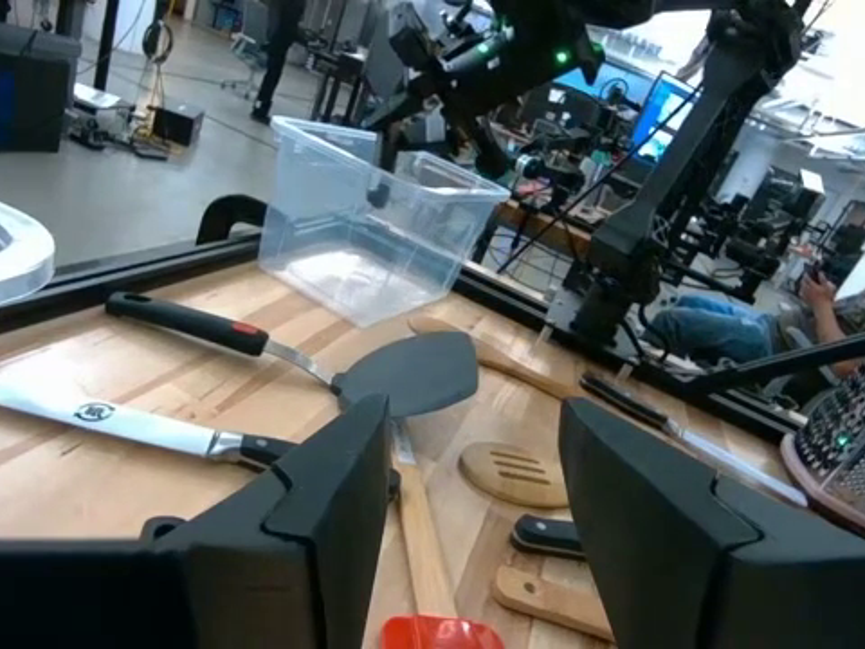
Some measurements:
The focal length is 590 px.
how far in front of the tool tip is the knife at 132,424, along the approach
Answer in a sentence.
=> Only counting the approach direction, the knife at 132,424 is forward of the fingertip plane by 7.3 in.
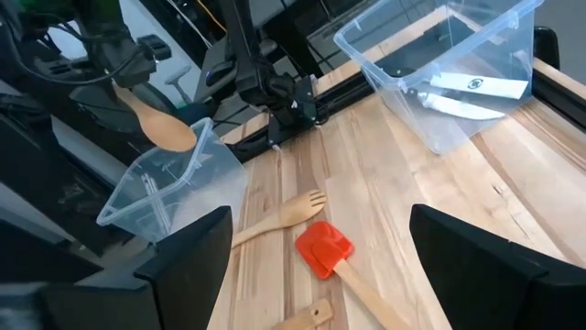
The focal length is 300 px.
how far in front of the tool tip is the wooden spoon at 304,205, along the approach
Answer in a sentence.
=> Only counting the approach direction, the wooden spoon at 304,205 is forward of the fingertip plane by 13.5 in.
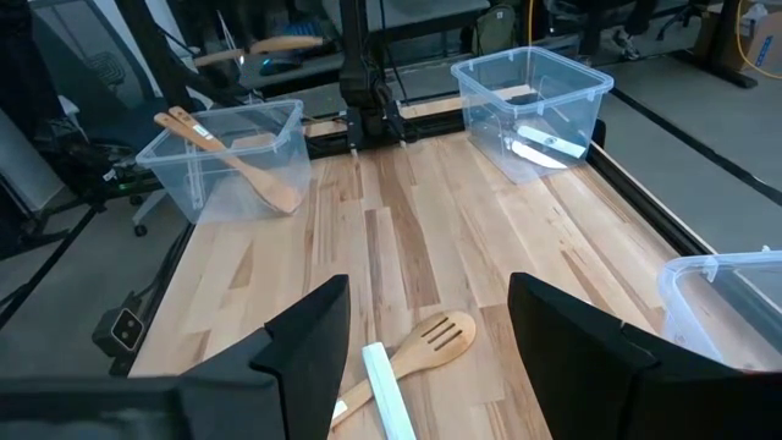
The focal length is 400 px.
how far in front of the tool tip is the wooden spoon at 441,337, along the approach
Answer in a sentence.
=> Only counting the approach direction, the wooden spoon at 441,337 is forward of the fingertip plane by 11.3 in.
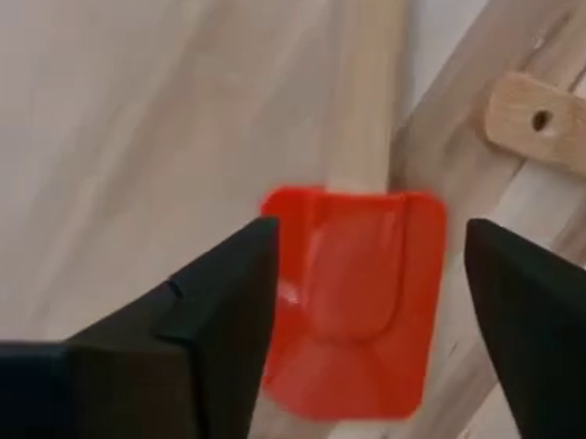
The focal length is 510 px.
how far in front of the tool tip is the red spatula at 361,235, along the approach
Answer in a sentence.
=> Only counting the approach direction, the red spatula at 361,235 is forward of the fingertip plane by 2.0 in.
